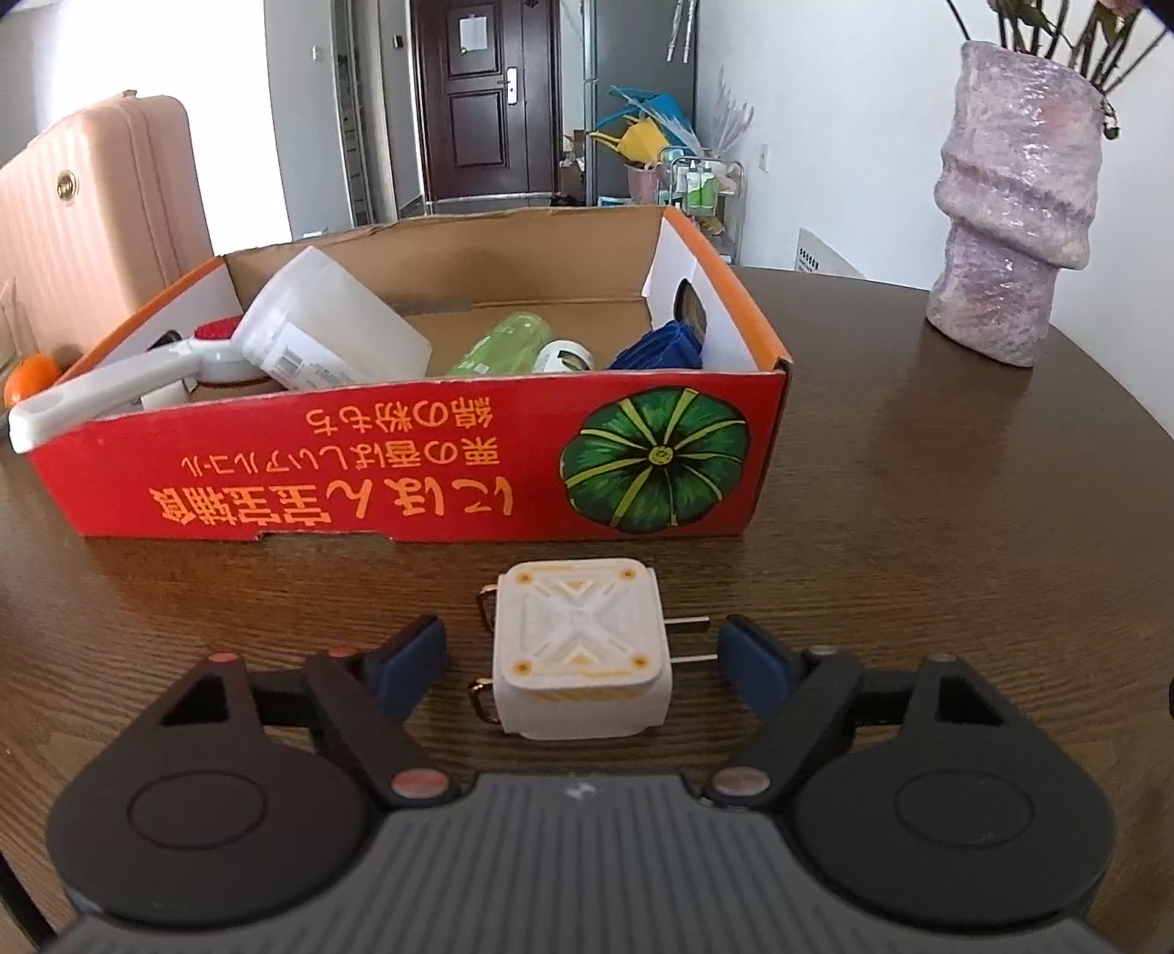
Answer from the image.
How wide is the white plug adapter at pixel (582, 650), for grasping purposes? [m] roughly 0.04 meters
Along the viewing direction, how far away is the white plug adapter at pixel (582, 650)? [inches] It's 5 inches away.
